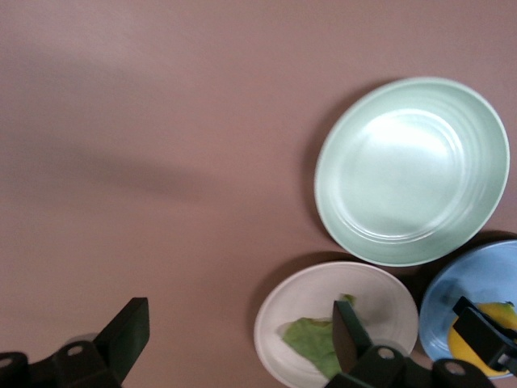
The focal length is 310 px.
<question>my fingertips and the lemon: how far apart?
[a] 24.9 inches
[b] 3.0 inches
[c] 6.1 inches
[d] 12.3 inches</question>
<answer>[d] 12.3 inches</answer>
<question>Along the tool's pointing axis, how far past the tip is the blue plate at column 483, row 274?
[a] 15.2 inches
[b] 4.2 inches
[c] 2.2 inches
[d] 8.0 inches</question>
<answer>[d] 8.0 inches</answer>
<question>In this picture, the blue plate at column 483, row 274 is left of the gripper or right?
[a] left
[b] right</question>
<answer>[b] right</answer>
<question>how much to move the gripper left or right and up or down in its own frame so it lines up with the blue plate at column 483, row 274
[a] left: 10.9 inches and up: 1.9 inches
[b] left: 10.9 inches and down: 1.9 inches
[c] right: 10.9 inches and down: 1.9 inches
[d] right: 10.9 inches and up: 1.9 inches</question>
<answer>[c] right: 10.9 inches and down: 1.9 inches</answer>
